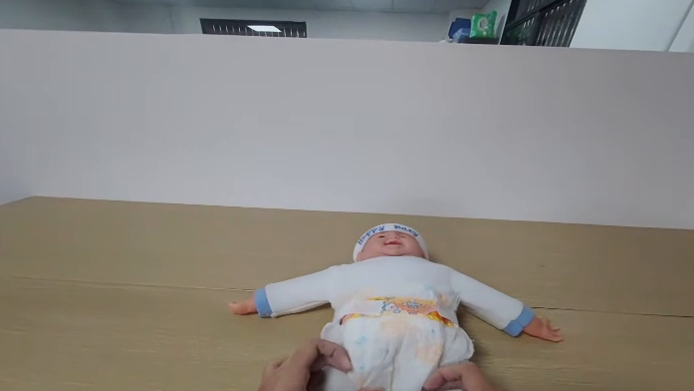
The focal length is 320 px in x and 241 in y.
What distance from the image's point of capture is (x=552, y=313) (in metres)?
0.487

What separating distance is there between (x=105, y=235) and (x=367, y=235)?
36.00 inches

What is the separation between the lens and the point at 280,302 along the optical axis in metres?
0.442

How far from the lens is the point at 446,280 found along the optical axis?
1.399 feet

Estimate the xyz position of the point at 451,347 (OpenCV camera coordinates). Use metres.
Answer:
(0.107, 0.207, 0.301)

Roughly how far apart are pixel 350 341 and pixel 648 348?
422mm

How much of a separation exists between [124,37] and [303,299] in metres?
0.859

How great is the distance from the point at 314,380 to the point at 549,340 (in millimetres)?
323

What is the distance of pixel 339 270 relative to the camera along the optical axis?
462 millimetres

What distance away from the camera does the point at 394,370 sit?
0.290 m

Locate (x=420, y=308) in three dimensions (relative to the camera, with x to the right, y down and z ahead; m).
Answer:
(0.083, 0.171, 0.341)

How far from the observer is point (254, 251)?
963 millimetres

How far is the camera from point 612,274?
598mm

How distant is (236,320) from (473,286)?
0.349 metres

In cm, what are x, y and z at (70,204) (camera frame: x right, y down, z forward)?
(-80.6, 4.0, 97.6)

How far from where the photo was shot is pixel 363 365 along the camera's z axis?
28.2 centimetres

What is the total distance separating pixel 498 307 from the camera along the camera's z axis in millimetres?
403

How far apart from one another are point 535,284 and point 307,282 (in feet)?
1.398
